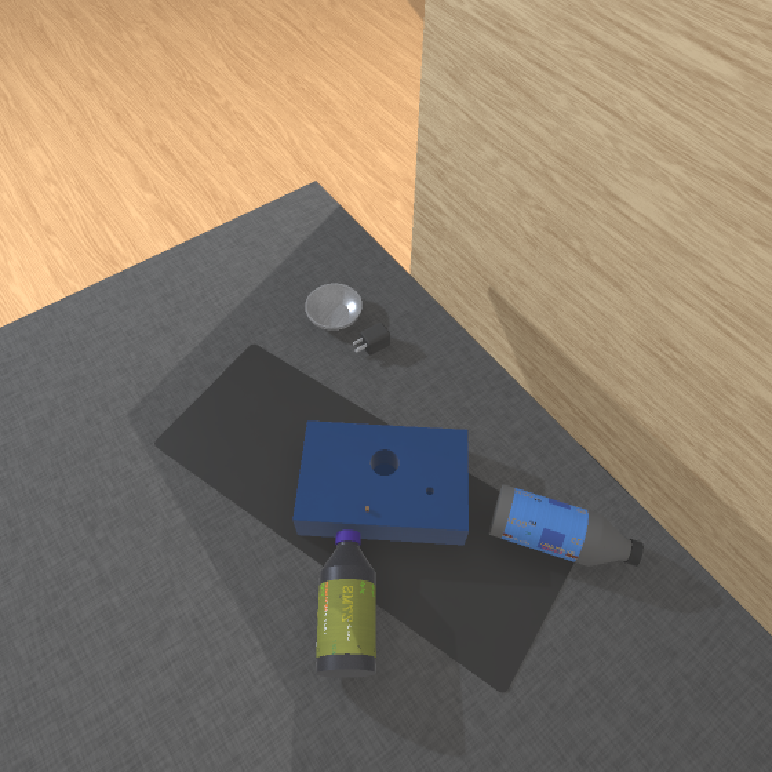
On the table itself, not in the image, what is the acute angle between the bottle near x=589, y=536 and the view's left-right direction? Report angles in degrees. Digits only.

19

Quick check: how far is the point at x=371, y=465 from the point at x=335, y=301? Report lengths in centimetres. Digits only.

30.9

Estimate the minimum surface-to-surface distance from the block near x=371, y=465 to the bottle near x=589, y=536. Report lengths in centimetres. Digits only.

2.8

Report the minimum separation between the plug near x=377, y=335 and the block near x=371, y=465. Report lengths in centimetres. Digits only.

14.2

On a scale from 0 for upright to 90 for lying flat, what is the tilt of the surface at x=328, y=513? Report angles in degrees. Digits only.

90

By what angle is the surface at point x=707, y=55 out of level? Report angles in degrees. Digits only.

90

